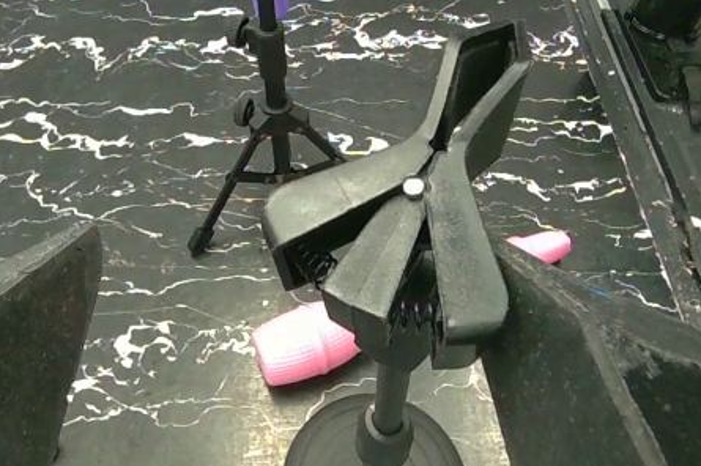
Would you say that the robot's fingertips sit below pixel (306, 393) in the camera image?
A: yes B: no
B
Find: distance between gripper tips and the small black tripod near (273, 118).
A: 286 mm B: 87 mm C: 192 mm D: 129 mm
A
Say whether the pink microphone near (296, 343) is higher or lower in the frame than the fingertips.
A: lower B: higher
A
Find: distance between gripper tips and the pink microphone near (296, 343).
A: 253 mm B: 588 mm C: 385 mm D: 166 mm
A
